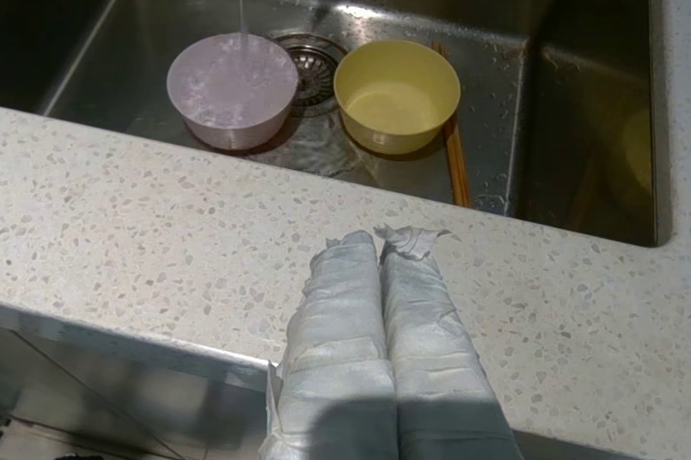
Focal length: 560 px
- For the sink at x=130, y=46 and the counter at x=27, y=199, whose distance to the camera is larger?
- the sink
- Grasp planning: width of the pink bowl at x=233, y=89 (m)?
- 0.121 m
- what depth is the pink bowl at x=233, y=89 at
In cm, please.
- 52.7 cm
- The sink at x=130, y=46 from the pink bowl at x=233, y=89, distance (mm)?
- 162 mm
